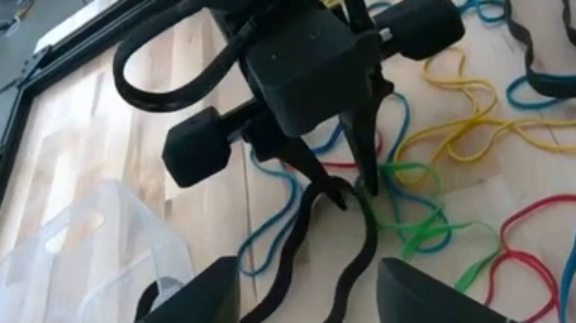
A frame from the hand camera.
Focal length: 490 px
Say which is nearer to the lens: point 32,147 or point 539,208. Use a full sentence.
In the comparison between point 32,147 and point 539,208, the closer to the camera is point 539,208.
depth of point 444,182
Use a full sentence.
The depth of point 444,182 is 31.1 centimeters.
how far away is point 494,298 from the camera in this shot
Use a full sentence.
Relative to the camera, point 494,298 sits at a depth of 25.8 centimeters.
